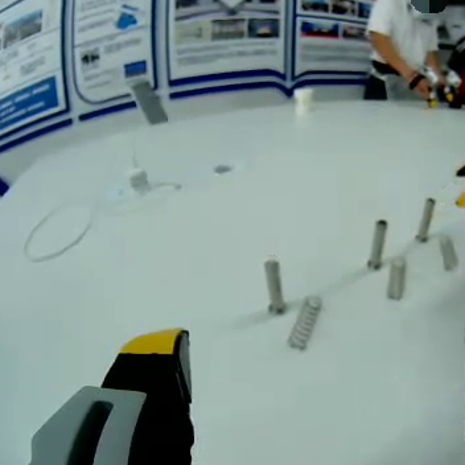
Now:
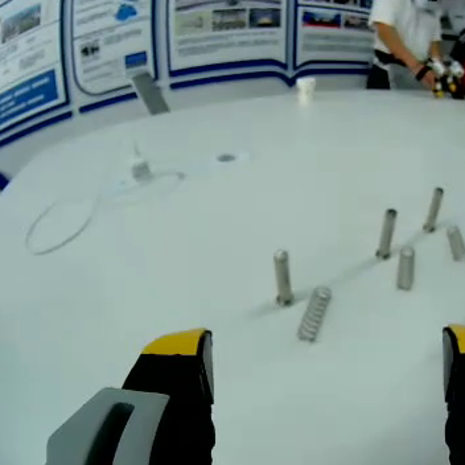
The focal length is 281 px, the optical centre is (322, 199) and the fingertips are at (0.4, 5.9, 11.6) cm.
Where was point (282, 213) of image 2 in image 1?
[275, 223]
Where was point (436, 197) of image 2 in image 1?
[428, 208]
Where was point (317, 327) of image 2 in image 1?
[308, 335]
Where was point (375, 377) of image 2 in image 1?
[366, 384]
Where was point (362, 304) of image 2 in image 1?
[353, 313]
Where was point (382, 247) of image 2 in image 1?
[373, 258]
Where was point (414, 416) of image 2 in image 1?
[406, 423]
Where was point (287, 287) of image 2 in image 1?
[279, 295]
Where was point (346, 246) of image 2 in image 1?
[338, 255]
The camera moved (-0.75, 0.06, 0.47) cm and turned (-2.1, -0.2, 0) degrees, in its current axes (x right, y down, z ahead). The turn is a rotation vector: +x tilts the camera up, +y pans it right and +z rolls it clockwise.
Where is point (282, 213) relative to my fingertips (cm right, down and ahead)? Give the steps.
In image 1: (275, 223)
Lens distortion: small
Without the rotation = (275, 223) rotated by (2.1, 0.2, 0) degrees = (276, 213)
Shift in x = 276 − 282 = -6 px, too small to triangulate
Estimated depth ≈ 36.7 cm
Right of the camera ≈ -5.4 cm
Down from the camera ≈ 1.8 cm
From the fingertips = (right, down, depth) − fingertips = (-5.4, 1.8, 36.7) − (0.4, 5.9, 11.6) = (-5.8, -4.1, 25.1) cm
Between the fingers? no
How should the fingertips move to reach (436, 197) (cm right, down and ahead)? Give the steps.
In image 1: (428, 208)
Lens distortion: small
Without the rotation = (428, 208) rotated by (2.1, 0.2, 0) degrees = (429, 198)
Shift in x = 429 − 436 = -7 px, too small to triangulate
Estimated depth ≈ 31.5 cm
Right of the camera ≈ 13.5 cm
Down from the camera ≈ -0.3 cm
From the fingertips = (right, down, depth) − fingertips = (13.5, -0.3, 31.5) − (0.4, 5.9, 11.6) = (13.1, -6.2, 19.9) cm
Between the fingers? no
